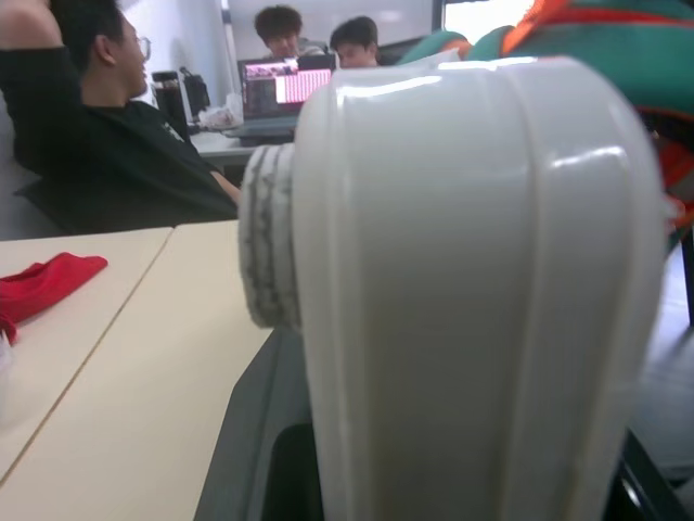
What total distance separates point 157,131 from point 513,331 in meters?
1.027

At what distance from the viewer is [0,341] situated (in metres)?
0.333

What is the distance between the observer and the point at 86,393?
13.30 inches

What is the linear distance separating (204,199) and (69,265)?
46.9 centimetres

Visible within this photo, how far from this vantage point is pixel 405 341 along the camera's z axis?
0.055 meters

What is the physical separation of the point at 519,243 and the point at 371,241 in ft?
0.058

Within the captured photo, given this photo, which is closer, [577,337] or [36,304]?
[577,337]

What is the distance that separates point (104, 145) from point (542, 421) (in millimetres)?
970

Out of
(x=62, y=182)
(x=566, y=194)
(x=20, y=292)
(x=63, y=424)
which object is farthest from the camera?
(x=62, y=182)

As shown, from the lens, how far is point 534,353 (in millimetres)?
56

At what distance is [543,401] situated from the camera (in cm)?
5.8

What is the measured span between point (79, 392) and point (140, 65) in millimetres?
805

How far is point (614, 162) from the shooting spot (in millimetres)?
51

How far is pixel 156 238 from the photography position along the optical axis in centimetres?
61.4

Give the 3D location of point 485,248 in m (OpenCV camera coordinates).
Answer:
(0.017, -0.002, 0.051)

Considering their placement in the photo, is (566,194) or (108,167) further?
(108,167)

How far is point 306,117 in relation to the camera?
0.062 meters

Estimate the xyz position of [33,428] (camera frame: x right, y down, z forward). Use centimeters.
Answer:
(-23.0, 12.2, 30.9)

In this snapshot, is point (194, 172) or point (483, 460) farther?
point (194, 172)

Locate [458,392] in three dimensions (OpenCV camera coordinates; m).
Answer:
(0.015, 0.017, 0.057)

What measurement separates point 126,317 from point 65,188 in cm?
53.2

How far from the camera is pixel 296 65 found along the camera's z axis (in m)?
1.293

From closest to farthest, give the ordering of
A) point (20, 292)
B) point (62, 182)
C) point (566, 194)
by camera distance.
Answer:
1. point (566, 194)
2. point (20, 292)
3. point (62, 182)
